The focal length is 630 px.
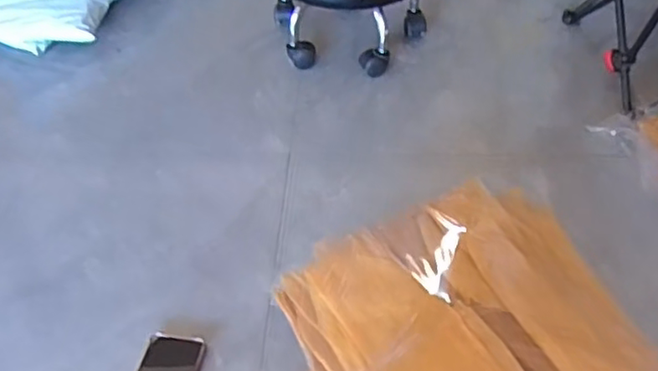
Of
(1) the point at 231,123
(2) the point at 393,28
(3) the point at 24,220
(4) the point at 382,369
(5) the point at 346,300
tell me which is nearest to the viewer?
(4) the point at 382,369

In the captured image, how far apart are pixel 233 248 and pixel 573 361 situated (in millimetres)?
608

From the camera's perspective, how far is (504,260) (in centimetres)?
58.6

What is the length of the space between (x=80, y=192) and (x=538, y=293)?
30.37 inches

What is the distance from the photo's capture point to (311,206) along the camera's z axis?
1.03 meters

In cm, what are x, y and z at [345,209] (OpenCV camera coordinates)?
(2.8, 3.9, 102.8)

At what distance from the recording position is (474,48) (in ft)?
4.32

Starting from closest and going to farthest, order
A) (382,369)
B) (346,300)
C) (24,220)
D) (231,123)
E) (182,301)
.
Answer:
1. (382,369)
2. (346,300)
3. (182,301)
4. (24,220)
5. (231,123)

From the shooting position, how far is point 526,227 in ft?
2.16

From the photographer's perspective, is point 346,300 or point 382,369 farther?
point 346,300

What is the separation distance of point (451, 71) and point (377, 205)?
1.282 feet

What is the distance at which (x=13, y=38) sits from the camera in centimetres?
123.4

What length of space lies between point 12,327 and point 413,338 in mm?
610

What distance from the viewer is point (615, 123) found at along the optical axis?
3.672 ft

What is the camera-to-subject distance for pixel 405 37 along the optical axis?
1.34 meters

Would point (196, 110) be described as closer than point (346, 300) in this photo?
No

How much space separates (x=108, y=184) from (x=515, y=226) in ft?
2.25

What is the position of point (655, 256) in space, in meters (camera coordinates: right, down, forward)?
(0.531, 0.116, 0.994)

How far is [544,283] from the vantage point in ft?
1.86

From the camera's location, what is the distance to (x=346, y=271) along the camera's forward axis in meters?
0.65

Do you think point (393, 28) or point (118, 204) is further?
point (393, 28)

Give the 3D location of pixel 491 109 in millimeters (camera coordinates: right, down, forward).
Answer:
(314, -147, 1180)

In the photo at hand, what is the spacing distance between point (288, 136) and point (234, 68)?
234mm
